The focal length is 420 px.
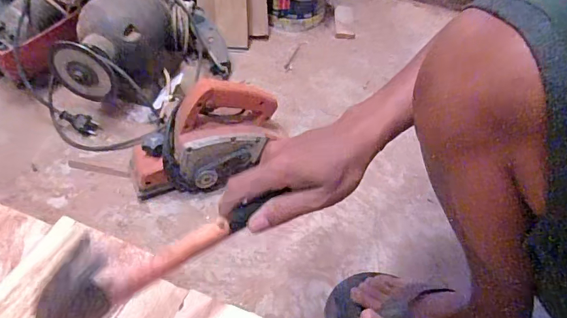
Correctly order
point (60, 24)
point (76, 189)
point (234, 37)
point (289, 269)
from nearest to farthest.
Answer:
point (289, 269) < point (76, 189) < point (60, 24) < point (234, 37)

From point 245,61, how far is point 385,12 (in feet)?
1.64

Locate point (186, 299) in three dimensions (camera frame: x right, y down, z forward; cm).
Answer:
(-8.5, 12.4, 37.4)

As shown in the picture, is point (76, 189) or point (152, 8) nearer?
point (76, 189)

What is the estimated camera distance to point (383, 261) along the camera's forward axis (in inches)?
25.68

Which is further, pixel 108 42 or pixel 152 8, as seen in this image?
pixel 152 8

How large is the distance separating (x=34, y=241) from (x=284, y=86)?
2.045 feet

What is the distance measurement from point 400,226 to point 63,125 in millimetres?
645

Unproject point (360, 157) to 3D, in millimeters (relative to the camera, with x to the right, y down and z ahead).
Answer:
(66, -1, 353)

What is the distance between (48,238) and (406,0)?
1.15 meters

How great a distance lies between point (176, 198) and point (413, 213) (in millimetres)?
411

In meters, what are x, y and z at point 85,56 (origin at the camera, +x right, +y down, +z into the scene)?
(-0.325, -0.169, 0.696)

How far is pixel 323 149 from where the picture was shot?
0.35m

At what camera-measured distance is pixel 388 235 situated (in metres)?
0.69

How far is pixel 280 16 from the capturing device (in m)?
1.06

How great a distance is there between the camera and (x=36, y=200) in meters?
0.69

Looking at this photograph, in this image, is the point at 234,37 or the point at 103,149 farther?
the point at 234,37

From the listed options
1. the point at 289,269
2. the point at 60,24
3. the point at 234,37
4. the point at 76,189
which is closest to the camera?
the point at 289,269

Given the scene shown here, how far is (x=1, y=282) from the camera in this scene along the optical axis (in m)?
0.38

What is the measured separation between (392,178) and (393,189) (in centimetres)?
2.3

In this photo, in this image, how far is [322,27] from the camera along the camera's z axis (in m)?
1.09

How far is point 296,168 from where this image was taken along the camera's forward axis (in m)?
0.34

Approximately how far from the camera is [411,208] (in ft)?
2.40
